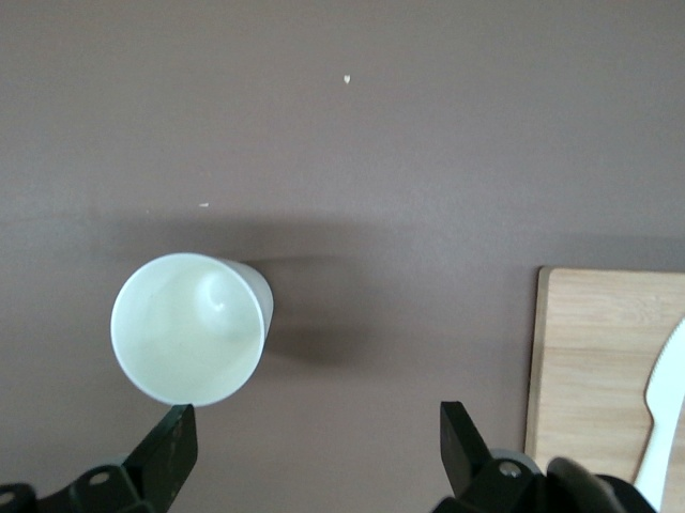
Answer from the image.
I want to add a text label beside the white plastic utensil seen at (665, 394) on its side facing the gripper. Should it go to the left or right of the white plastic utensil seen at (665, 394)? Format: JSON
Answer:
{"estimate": "left"}
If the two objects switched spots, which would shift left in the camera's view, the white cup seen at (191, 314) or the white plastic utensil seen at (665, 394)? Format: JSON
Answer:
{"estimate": "the white plastic utensil"}
